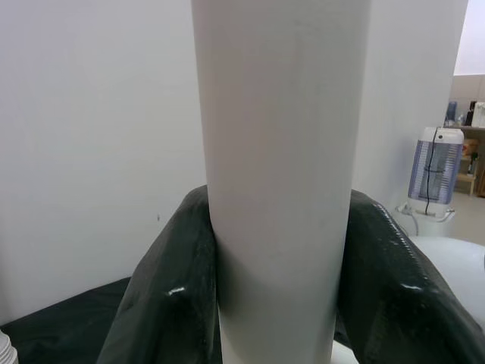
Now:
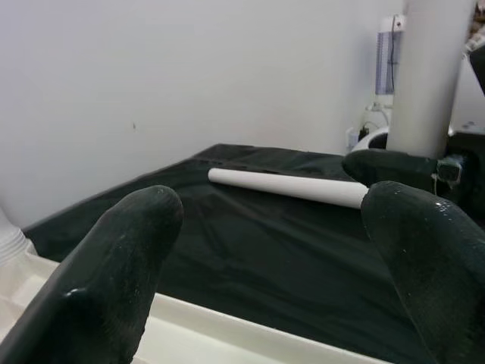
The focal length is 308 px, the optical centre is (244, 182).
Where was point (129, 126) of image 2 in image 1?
[149, 236]
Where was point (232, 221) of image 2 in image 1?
out of view
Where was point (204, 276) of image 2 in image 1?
out of view
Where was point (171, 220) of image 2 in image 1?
on the gripper
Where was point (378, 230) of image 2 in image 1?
on the gripper
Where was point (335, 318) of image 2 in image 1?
out of view
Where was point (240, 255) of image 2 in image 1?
out of view
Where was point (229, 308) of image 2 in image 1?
out of view
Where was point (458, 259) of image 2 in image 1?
on the gripper
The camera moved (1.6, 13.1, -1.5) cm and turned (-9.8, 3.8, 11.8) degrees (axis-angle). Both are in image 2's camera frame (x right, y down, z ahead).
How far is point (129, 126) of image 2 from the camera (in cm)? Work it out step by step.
Same point in image 1: (149, 236)
Lens distortion: small
Without the rotation = (149, 236) rotated by (9.8, -3.8, -11.8) degrees = (136, 204)
Disparity in y = 204 - 126 = 78 px
Pixels from centre = 204 - 182 = 22 px
Depth = (focal length * move down - pixels from centre * move ahead) / disparity = (308 * 13.1 - 22 * (-1.5)) / 78 = (4034.8 - (-33)) / 78 = 4067.8 / 78 = 52.2 cm
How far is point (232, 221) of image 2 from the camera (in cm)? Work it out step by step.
Same point in image 1: out of view, so can't triangulate
Depth by eye ≈ 38.5 cm
